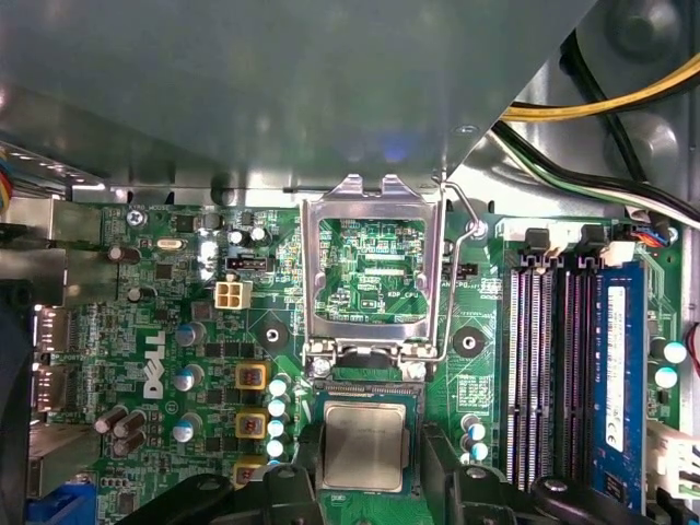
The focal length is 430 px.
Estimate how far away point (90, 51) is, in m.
0.07
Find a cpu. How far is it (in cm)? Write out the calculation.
Pixel: (364, 446)
Edges: (363, 490), (367, 403)
Size in pixels = √((367 − 363)² + (490 − 403)²) = 87 px
True size ≈ 3.3 cm
Distance = focal length × true size ÷ size in pixels = 430 × 3.3 ÷ 87 = 16.3 cm
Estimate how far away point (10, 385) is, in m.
0.12
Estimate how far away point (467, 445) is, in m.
0.16
